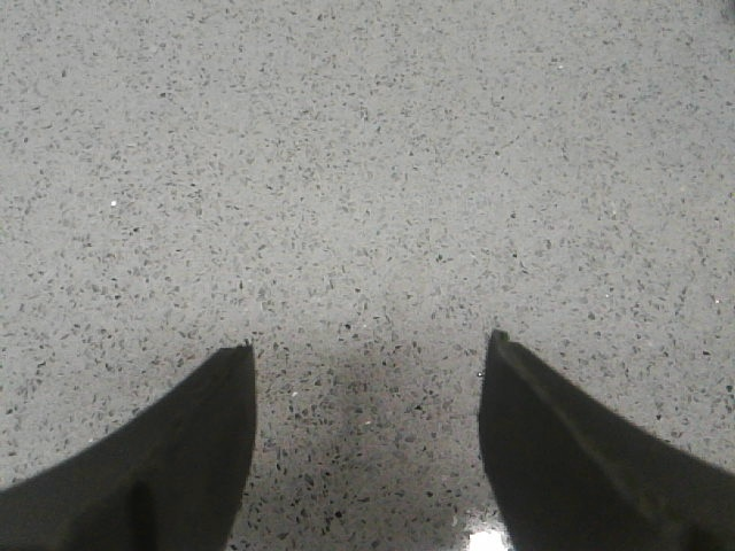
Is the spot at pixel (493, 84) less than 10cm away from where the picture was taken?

no

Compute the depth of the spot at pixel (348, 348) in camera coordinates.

22.9cm

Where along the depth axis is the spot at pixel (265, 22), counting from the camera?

29.0cm

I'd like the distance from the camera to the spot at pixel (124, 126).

26.2cm

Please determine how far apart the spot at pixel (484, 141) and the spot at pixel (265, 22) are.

12.7cm

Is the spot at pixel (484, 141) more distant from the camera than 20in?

no

